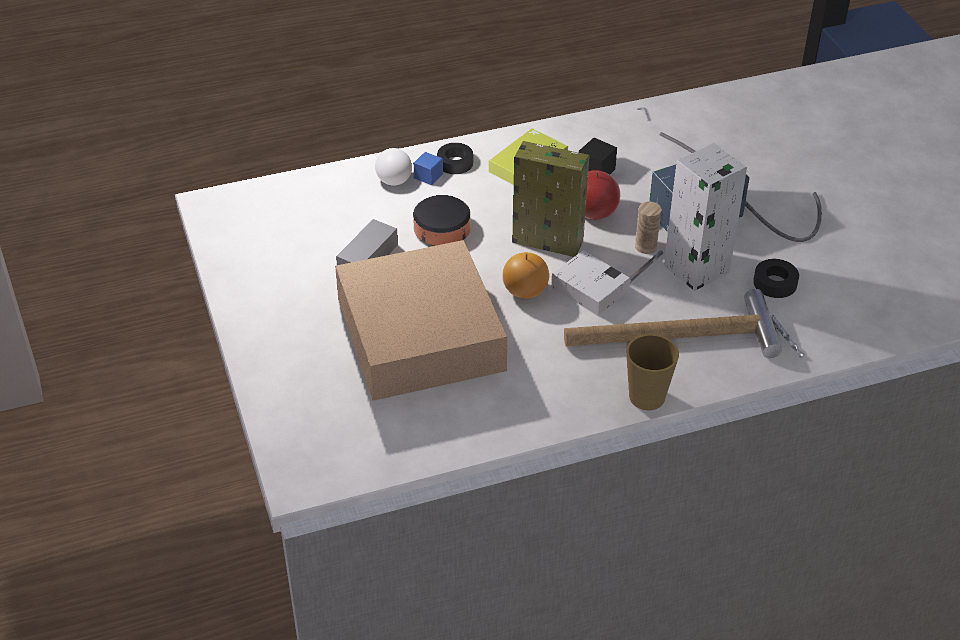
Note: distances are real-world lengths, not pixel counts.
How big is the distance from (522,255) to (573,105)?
5.913ft

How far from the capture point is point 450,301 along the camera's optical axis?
1.97m

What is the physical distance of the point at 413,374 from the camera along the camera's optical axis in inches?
75.52

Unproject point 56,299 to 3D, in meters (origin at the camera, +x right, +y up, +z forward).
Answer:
(-0.943, 0.046, 3.255)

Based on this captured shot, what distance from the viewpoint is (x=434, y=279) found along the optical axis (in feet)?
6.57

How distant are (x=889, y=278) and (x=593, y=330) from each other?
0.46m

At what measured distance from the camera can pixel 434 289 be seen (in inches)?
78.24

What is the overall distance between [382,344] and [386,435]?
120mm

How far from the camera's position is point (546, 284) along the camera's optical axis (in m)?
2.05

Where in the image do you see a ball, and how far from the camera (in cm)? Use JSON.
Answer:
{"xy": [393, 166], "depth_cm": 220.9}

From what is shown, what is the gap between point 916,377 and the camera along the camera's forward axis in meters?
1.70

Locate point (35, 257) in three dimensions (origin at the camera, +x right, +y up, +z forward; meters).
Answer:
(-1.020, 0.143, 3.354)

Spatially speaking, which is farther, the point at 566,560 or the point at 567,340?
the point at 567,340

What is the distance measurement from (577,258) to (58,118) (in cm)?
208.4

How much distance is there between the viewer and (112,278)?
3.30 meters

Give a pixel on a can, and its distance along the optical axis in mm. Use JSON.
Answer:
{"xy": [441, 220], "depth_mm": 2138}

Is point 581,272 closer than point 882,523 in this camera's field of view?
No

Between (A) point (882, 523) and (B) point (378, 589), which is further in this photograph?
(A) point (882, 523)

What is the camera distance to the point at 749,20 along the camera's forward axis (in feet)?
13.33
